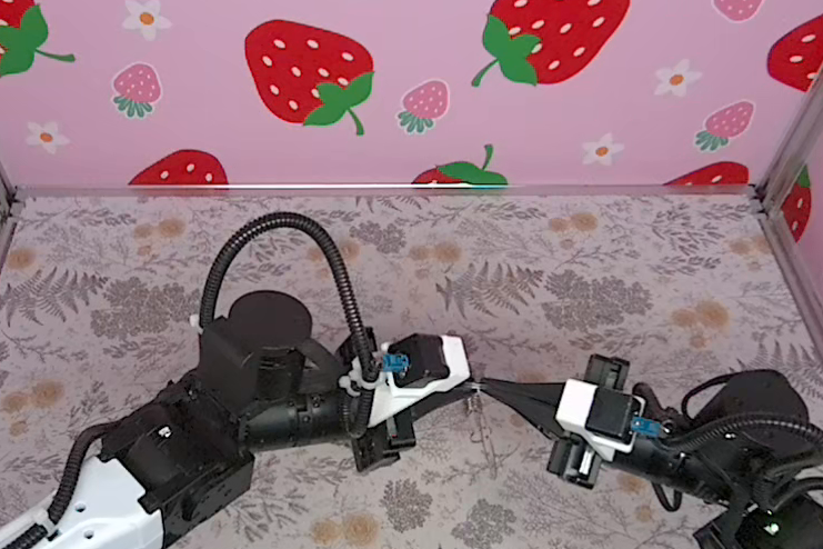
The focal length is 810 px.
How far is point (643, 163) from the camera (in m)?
1.251
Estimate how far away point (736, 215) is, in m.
1.217
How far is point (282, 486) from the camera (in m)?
0.942
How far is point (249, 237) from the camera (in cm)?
49.9
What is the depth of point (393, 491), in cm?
93.7
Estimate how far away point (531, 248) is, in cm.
117.3
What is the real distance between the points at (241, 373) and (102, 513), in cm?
11.8
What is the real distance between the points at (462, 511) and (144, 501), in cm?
51.0
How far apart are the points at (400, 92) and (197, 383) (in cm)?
70.1
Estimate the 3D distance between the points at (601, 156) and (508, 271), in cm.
25.5
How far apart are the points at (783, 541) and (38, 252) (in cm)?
98.6
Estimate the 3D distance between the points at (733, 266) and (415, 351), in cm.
80.5
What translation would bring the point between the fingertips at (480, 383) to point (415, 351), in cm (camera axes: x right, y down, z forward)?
-6.2, -3.8, -11.5
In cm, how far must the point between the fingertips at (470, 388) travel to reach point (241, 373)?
22.3
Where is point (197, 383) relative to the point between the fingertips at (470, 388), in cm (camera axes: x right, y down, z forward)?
-20.4, -1.8, -10.2
